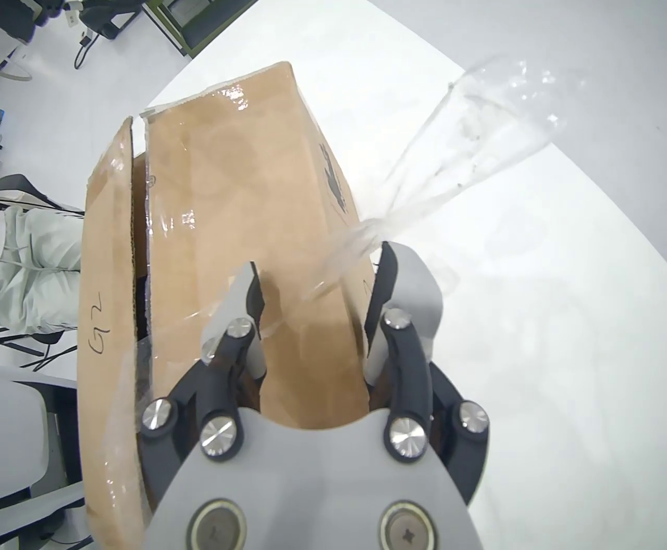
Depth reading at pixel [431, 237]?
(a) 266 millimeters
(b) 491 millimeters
a

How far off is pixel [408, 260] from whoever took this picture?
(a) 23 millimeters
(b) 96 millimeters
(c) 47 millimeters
b

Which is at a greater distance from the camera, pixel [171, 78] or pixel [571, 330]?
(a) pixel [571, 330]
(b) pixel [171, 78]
b

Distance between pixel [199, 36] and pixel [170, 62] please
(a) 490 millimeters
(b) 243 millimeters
a

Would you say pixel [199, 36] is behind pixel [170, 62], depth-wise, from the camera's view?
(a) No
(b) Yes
a

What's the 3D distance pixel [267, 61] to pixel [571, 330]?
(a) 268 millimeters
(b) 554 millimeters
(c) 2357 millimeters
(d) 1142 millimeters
b

